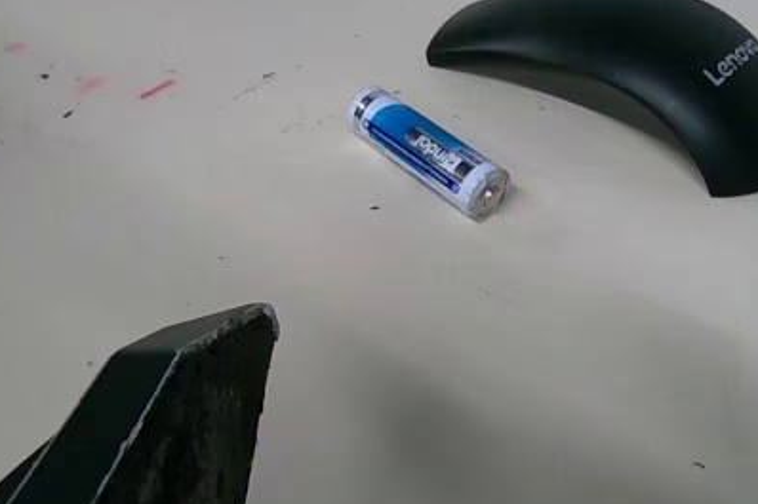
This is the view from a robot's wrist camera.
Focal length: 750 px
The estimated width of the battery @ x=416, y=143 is 1.4 centimeters.
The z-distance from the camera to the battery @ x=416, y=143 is 18.7 centimeters.
